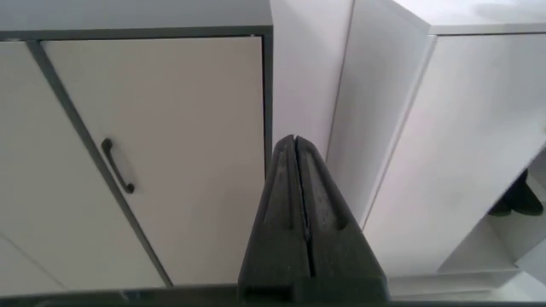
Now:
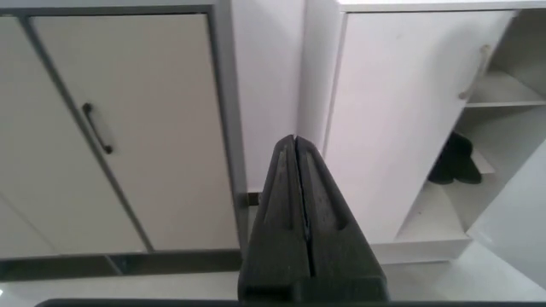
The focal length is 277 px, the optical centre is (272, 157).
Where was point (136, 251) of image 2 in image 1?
[154, 286]
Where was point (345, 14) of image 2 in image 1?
[436, 37]
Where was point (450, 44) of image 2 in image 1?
out of view
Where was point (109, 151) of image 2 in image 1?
[131, 190]
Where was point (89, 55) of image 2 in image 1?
[112, 85]
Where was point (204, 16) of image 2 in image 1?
[261, 39]
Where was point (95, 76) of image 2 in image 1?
[118, 108]
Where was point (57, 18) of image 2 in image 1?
[75, 41]
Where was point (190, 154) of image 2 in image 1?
[225, 192]
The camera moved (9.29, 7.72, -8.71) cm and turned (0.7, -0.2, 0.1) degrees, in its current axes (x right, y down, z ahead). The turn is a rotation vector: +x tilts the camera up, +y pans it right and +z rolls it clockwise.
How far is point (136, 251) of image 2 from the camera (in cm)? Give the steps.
Match in image 1: (154, 286)
Lens distortion: small
Corrected for the turn = (154, 286) rotated by (-0.7, 0.2, -0.1) degrees = (155, 290)
Disparity in y = 290 - 251 = 39 px
Pixels from centre = 290 - 157 = 133 px
Depth = (focal length * move down - pixels from centre * move ahead) / disparity = (277 * 7.72 - 133 * (-8.71)) / 39 = (2138.44 - (-1158.43)) / 39 = 3296.87 / 39 = 84.5 cm
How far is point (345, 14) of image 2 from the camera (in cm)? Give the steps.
Match in image 1: (436, 37)
Lens distortion: small
Corrected for the turn = (436, 37) rotated by (-0.7, 0.2, -0.1) degrees = (436, 40)
Disparity in x = 436 - 345 = 91 px
Pixels from centre = 436 - 272 = 164 px
Depth = (focal length * move right - pixels from centre * move ahead) / disparity = (277 * 9.29 - 164 * (-8.71)) / 91 = (2573.33 - (-1428.44)) / 91 = 4001.77 / 91 = 44.0 cm
